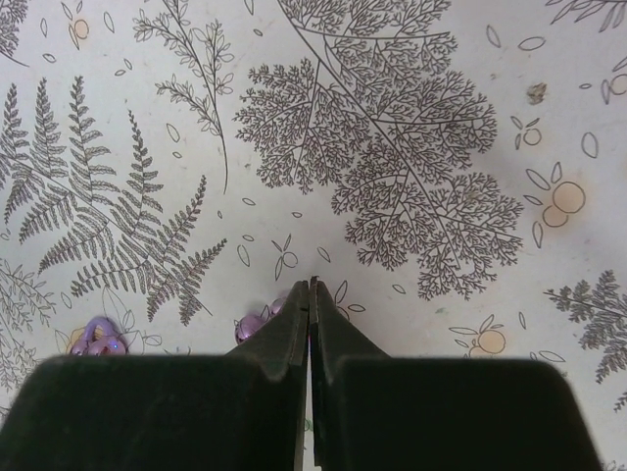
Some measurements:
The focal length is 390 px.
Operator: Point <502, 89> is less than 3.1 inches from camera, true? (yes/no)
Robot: No.
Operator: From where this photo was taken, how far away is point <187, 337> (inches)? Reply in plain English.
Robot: Point <187, 337> is at a depth of 7.2 inches.
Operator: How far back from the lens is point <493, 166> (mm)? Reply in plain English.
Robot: Looking through the camera, point <493, 166> is about 135 millimetres away.
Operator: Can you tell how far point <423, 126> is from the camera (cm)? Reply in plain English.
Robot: The distance between the lens and point <423, 126> is 13.8 centimetres.
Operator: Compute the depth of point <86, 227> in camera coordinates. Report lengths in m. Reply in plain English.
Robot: The camera is separated from point <86, 227> by 0.184 metres.
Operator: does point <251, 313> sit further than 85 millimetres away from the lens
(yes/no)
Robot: Yes.
